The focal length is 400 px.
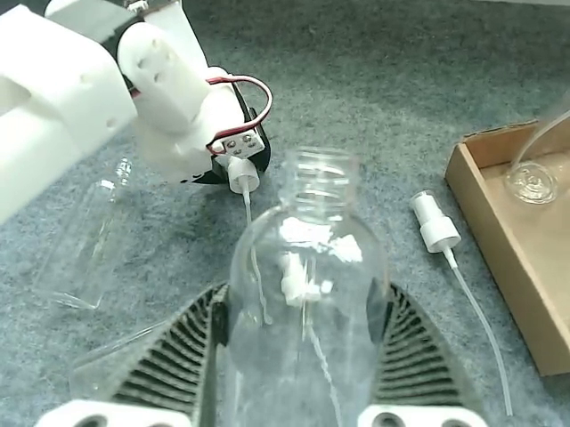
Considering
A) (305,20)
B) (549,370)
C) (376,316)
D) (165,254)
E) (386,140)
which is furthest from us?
(305,20)

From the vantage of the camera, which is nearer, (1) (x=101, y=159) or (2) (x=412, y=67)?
(1) (x=101, y=159)

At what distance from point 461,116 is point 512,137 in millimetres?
59

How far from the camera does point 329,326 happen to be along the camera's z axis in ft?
0.409

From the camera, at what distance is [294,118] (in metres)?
0.349

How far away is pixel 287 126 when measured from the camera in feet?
1.132

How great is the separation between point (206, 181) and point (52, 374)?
0.162 m

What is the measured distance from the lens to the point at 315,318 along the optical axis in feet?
0.409

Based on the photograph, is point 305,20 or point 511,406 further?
point 305,20

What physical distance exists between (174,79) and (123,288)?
158 millimetres

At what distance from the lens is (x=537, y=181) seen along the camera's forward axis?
0.303 meters

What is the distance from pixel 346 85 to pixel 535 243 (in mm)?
200

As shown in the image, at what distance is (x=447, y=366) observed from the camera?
10.3 centimetres

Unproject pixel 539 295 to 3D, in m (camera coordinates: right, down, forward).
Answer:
(0.136, 0.046, 0.226)

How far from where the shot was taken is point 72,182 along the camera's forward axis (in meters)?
0.330

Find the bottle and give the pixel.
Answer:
(303, 241)

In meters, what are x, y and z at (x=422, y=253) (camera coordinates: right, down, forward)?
(0.090, 0.028, 0.285)

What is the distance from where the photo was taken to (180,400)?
0.094m
